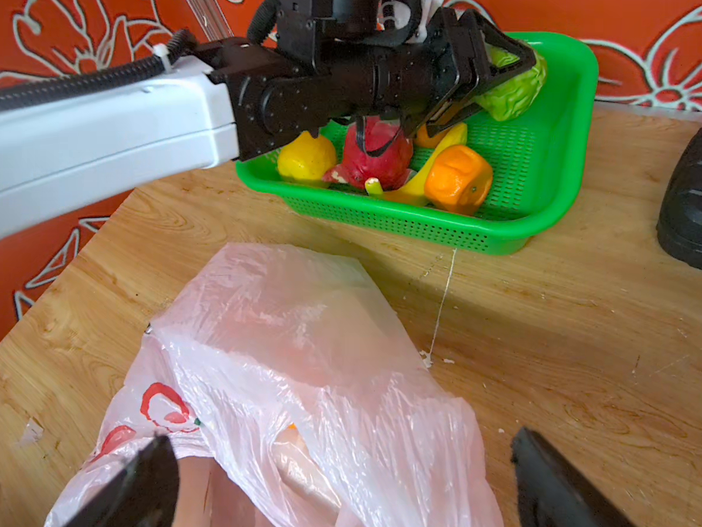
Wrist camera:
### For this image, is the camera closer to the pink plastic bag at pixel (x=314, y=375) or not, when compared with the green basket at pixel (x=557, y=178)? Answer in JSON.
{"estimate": true}

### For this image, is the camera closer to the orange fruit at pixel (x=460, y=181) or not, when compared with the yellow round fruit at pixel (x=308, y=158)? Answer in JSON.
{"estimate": true}

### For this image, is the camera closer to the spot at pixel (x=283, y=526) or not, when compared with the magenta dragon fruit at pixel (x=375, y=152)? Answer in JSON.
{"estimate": true}

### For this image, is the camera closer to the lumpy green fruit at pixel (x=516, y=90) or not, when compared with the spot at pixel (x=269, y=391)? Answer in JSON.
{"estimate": false}

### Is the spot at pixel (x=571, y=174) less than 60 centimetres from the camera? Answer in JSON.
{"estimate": true}

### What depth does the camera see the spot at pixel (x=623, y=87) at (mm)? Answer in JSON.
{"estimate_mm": 479}

